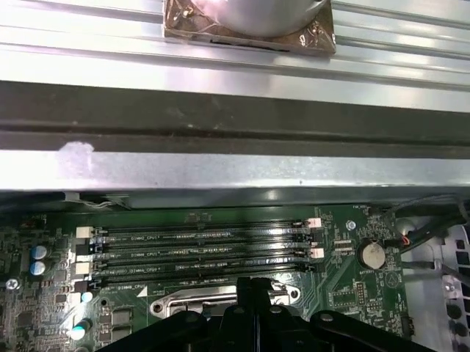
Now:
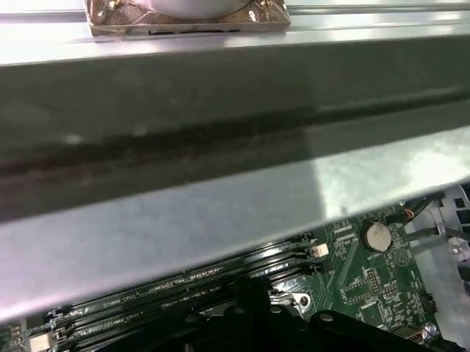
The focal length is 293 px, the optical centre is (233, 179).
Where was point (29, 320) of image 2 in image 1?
[77, 247]
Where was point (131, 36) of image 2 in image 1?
[196, 41]
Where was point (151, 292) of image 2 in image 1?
[170, 253]
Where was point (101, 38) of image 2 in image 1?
[171, 39]
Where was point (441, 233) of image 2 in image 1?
[437, 268]
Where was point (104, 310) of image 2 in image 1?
[131, 258]
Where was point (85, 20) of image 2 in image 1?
[161, 22]
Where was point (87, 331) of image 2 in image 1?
[115, 271]
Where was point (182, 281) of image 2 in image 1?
[196, 251]
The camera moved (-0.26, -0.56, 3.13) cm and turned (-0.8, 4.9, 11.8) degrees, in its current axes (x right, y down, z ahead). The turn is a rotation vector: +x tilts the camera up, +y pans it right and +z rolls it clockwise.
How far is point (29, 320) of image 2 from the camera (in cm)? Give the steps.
Same point in image 1: (77, 247)
Lens distortion: small
Without the rotation = (77, 247) rotated by (0.8, -4.9, -11.8) degrees = (62, 280)
Parallax in y = 280 − 320 = -40 px
Pixels from centre = 280 − 179 = 101 px
Depth = (focal length × move down − pixels from centre × move ahead) / parallax = (293 × (-0.56) − 101 × 3.13) / (-40) = (-164.08 − 316.13) / (-40) = -480.21 / (-40) = 12.0 cm
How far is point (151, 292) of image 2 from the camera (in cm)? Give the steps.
Same point in image 1: (170, 253)
Lens distortion: small
Without the rotation = (170, 253) rotated by (0.8, -4.9, -11.8) degrees = (160, 264)
Parallax in y = 264 − 292 = -28 px
Pixels from centre = 264 − 179 = 85 px
Depth = (focal length × move down − pixels from centre × move ahead) / parallax = (293 × (-0.56) − 85 × 3.13) / (-28) = (-164.08 − 266.05) / (-28) = -430.13 / (-28) = 15.4 cm
